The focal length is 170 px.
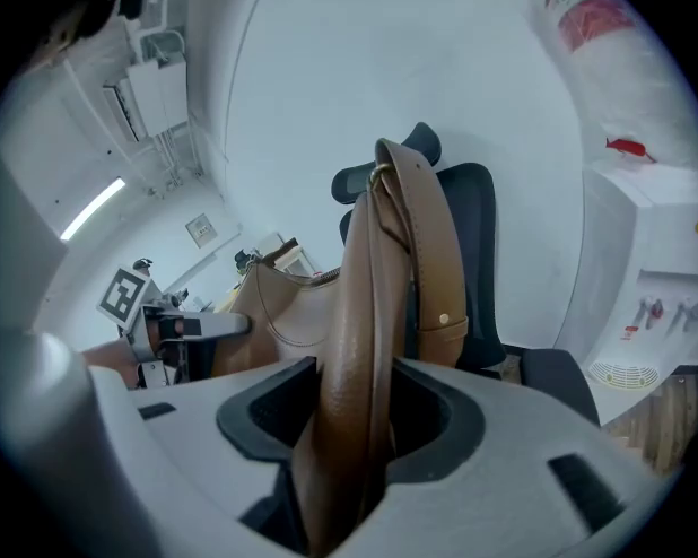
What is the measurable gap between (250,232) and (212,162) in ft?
4.239

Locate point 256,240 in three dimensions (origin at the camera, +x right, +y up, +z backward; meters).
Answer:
(-1.588, 0.668, -2.681)

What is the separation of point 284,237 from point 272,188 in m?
0.596

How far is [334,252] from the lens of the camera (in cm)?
115.7

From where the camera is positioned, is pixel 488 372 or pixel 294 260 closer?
pixel 488 372

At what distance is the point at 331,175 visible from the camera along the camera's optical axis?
0.722 m

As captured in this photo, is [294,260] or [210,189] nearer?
[294,260]

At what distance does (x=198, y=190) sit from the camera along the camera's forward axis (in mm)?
2408

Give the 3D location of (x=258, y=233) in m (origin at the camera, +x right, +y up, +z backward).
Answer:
(-1.372, 0.687, -2.337)

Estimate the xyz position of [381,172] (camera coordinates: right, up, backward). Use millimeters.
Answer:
(25, 81, -116)

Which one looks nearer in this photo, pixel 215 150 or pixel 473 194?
pixel 473 194

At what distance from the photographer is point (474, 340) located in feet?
1.277

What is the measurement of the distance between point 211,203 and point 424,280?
398.4 centimetres

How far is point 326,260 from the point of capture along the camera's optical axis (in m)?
1.319

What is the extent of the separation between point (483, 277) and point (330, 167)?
2.418 ft

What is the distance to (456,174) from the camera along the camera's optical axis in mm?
372

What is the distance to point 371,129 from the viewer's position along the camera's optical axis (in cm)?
46.0

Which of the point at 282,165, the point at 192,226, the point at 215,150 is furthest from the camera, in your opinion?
the point at 192,226

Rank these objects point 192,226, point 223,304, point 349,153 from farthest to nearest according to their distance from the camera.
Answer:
point 192,226, point 223,304, point 349,153

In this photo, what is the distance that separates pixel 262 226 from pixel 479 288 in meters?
2.255

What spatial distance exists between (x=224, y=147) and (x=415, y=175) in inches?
89.07

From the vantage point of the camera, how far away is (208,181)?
2.493m

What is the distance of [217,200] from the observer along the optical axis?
2670 mm
